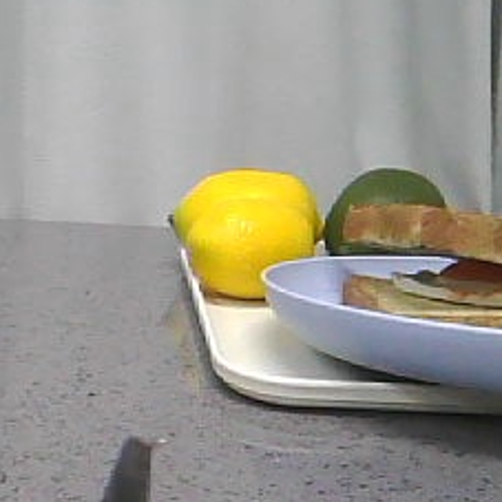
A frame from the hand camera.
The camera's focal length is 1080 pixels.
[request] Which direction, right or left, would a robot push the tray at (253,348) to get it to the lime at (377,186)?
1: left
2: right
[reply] 2
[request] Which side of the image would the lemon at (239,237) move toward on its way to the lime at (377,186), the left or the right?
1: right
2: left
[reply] 1
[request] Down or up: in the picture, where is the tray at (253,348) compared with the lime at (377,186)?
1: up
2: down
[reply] 2
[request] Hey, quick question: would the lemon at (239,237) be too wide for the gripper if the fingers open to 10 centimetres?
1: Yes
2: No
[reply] 2
